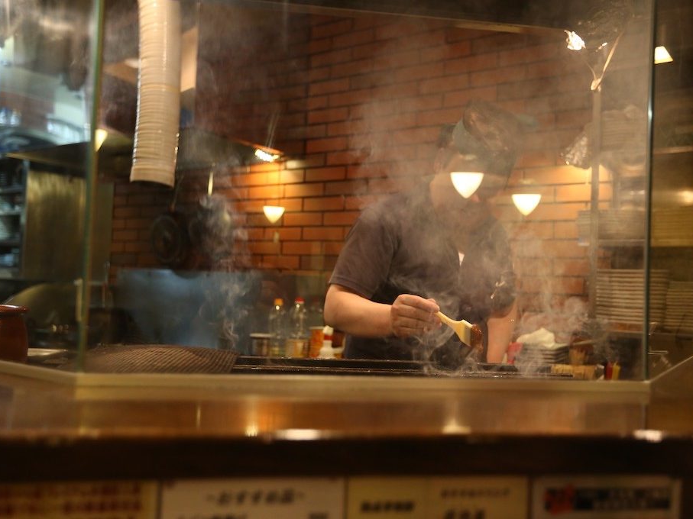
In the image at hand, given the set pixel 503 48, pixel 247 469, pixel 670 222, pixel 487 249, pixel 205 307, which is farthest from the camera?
pixel 205 307

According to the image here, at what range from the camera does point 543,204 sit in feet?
9.60

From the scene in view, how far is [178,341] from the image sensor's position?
3.80m

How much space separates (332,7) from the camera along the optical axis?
139 cm

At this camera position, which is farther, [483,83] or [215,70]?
[215,70]

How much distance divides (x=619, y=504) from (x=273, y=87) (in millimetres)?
3745

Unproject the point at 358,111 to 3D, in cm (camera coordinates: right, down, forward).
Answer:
(8, -98, 377)

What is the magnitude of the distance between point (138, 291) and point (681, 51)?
364 cm

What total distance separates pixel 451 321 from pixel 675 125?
80 cm

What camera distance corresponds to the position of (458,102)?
329 cm

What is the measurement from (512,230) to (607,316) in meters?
1.36

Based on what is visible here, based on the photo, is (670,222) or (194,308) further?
(194,308)

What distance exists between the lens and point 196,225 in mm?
4115

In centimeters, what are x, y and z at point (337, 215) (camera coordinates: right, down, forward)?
(-6, -28, 366)

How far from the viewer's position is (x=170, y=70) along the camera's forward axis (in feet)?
3.98

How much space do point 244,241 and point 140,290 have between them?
840mm

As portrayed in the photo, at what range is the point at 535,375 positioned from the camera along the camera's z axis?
1125 millimetres

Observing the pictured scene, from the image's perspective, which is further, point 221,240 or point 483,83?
point 221,240

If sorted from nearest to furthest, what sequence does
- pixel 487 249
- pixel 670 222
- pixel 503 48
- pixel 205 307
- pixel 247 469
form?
pixel 247 469, pixel 670 222, pixel 487 249, pixel 503 48, pixel 205 307

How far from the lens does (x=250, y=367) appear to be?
111 cm

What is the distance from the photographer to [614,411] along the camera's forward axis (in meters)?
0.79

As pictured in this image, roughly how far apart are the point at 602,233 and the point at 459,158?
58 cm

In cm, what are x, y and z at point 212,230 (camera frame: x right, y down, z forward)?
(-97, -21, 420)
